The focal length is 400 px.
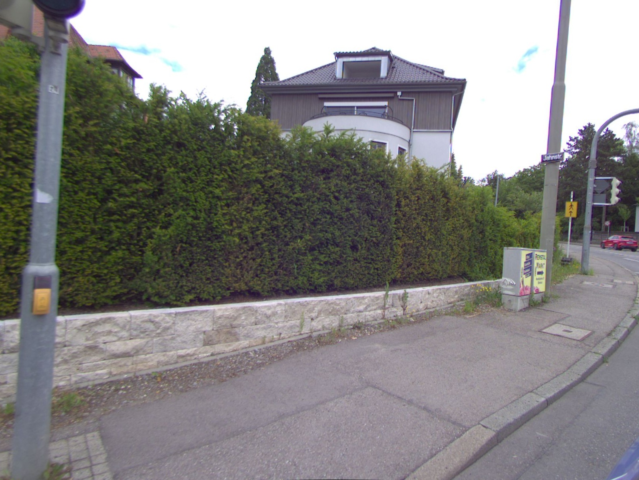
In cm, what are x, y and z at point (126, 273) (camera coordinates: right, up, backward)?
(-193, -32, -408)

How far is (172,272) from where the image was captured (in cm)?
430

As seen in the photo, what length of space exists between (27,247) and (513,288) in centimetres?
714

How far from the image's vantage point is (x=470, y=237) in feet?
28.0

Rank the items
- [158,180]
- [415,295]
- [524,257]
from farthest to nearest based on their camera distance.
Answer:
[524,257]
[415,295]
[158,180]

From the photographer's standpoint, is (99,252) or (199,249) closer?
(99,252)

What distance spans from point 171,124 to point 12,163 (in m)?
1.45

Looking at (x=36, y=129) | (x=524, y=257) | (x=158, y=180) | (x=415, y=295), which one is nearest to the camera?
(x=36, y=129)

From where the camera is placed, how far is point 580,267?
47.3ft

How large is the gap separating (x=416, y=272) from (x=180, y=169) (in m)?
4.40

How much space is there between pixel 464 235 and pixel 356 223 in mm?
3310

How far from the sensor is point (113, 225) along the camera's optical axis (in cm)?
403

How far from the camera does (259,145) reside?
501 cm

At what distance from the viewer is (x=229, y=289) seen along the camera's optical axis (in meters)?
4.81

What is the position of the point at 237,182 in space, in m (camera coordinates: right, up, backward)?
(-0.97, 0.66, -4.80)

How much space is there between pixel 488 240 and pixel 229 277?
665 centimetres

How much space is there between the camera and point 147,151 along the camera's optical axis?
418cm

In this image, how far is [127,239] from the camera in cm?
404

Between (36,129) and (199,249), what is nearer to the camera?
(36,129)

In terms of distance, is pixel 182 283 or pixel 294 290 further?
pixel 294 290

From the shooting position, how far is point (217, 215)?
4.60 metres

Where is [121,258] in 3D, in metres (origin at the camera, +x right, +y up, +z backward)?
(-1.95, -0.17, -4.00)

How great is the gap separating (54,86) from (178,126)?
224 centimetres
